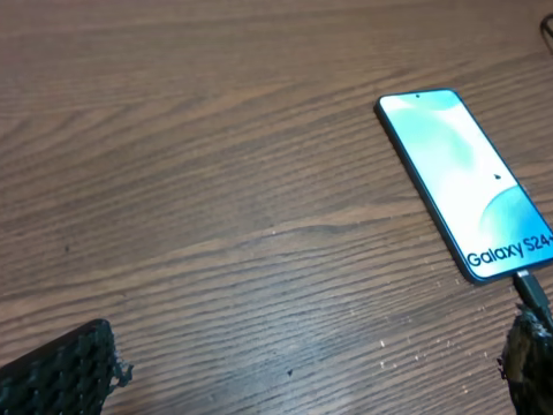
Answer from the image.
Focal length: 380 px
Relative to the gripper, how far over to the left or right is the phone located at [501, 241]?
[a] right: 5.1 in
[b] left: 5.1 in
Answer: [a] right: 5.1 in
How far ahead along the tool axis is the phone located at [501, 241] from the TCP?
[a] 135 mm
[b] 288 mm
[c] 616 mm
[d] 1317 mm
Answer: [a] 135 mm
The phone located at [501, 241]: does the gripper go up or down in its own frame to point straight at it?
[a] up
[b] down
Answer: [b] down
